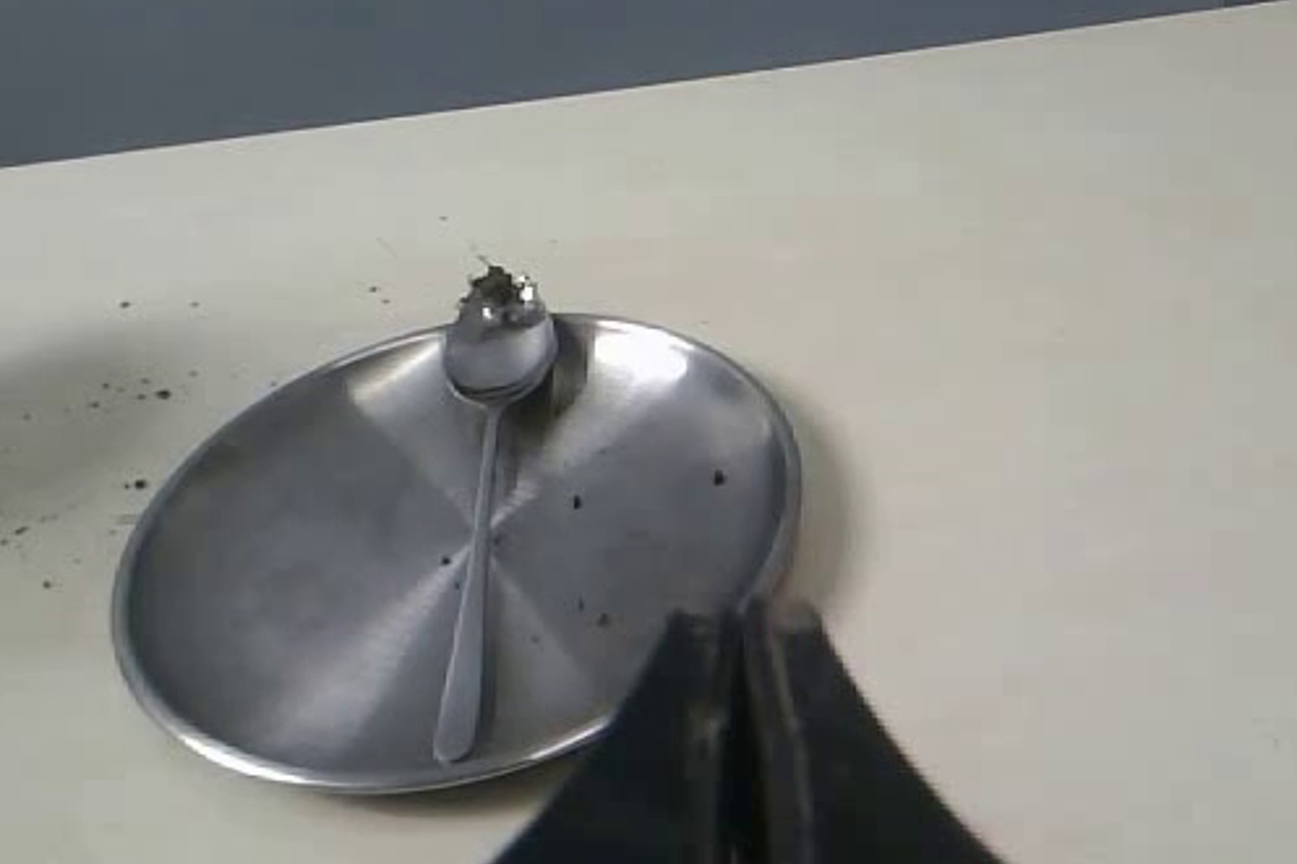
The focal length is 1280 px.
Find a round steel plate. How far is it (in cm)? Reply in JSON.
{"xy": [290, 572], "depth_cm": 39.9}
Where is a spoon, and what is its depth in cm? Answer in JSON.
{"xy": [499, 345], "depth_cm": 44.3}
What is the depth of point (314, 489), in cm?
42.8
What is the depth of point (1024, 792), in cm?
32.0
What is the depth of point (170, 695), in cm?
35.3
